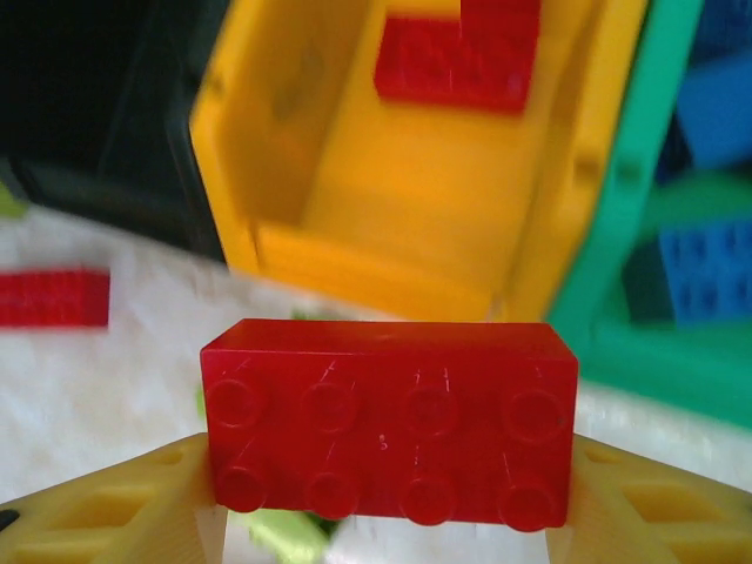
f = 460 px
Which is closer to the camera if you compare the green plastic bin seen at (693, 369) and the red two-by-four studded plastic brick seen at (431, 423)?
the red two-by-four studded plastic brick
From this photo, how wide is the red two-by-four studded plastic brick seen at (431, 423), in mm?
about 35 mm
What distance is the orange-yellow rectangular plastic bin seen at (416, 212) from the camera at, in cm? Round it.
about 21 cm
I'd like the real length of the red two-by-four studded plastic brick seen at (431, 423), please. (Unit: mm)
about 63 mm
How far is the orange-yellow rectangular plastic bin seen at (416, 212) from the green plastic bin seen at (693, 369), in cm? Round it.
about 12 cm
